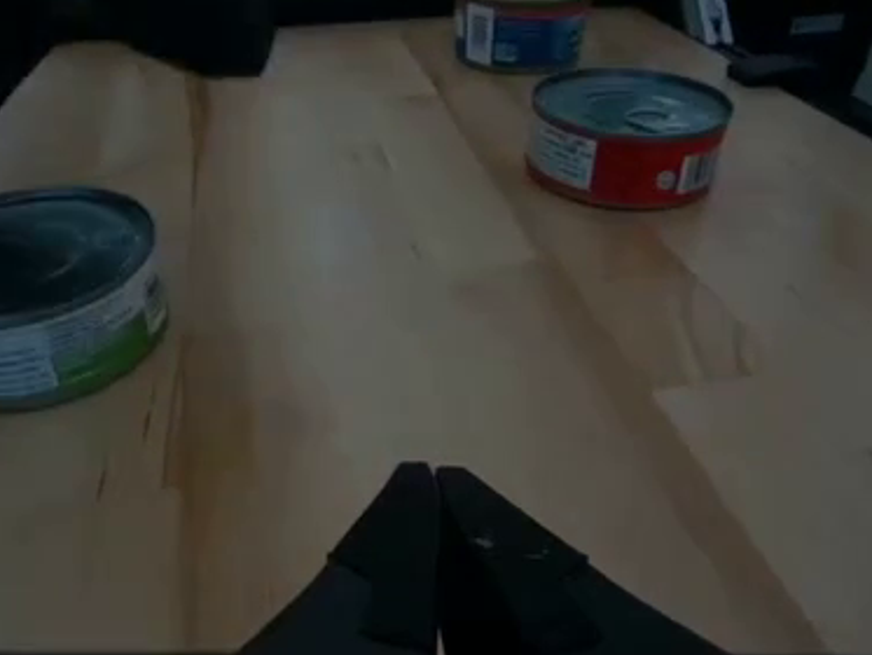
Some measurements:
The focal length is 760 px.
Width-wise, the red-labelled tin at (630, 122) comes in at 3 inches.
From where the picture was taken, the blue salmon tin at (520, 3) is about 17 inches away.
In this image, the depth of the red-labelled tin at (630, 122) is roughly 12 inches.
